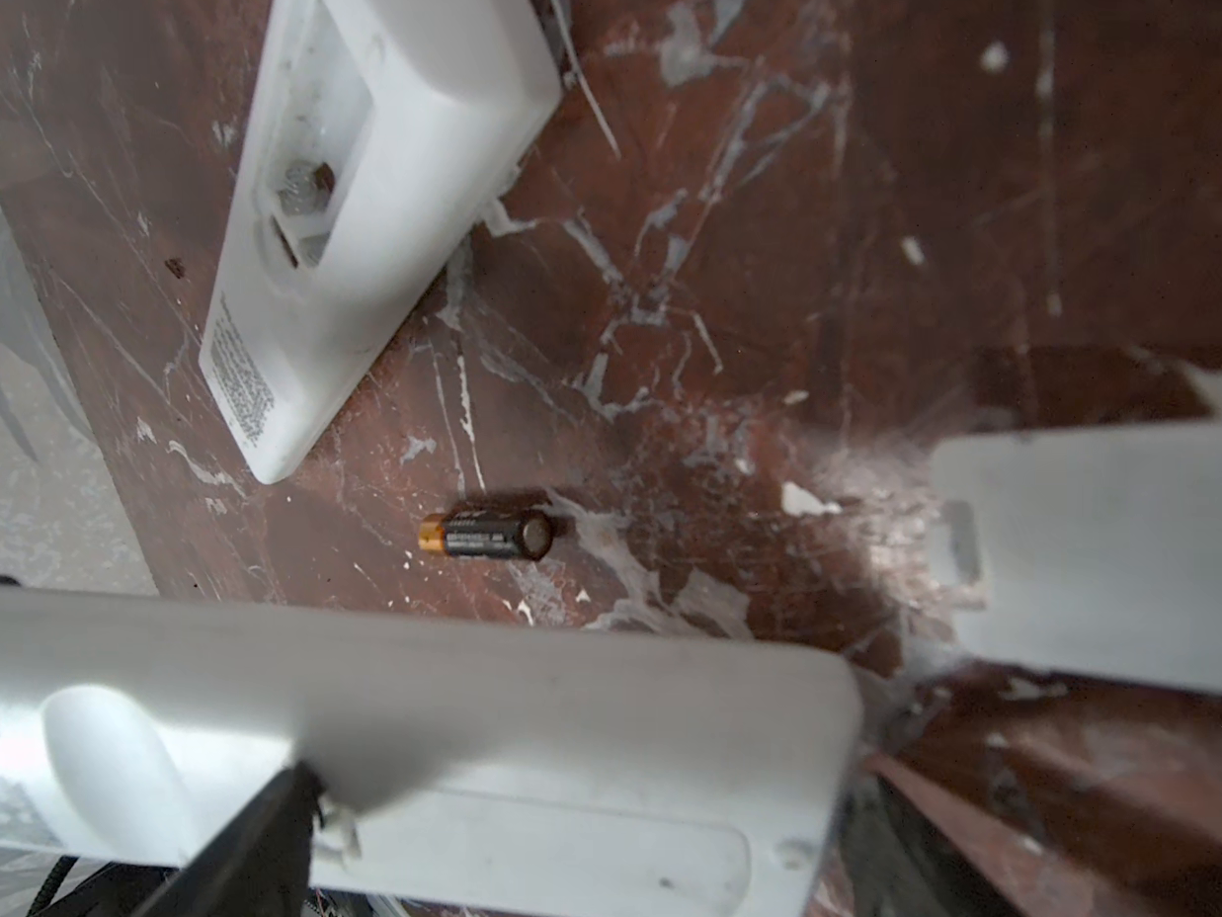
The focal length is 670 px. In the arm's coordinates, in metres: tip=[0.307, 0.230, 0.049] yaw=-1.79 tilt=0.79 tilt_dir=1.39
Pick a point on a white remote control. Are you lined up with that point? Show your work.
White remote control: at (465, 723)
Going straight down, the gripper lands at: (561, 801)
Error right in the picture ≈ -0.011 m
Error up in the picture ≈ 0.012 m
Picture right, in the arm's axes = (cos(yaw), sin(yaw)) = (cos(-1.79), sin(-1.79)) = (-0.217, -0.976)
Picture up, in the arm's axes = (-sin(yaw), cos(yaw)) = (0.976, -0.217)
Move = error right × picture right + error up × picture up = -0.011 × (-0.217, -0.976) + 0.012 × (0.976, -0.217) = (0.014, 0.008) m
Goal = tip + move = (0.307, 0.230) + (0.014, 0.008) = (0.321, 0.238) m
Length of the move = √(0.014² + 0.008²) = 0.016 m
Lined up (within 0.02 m)? 0.016 < 0.02, so yes
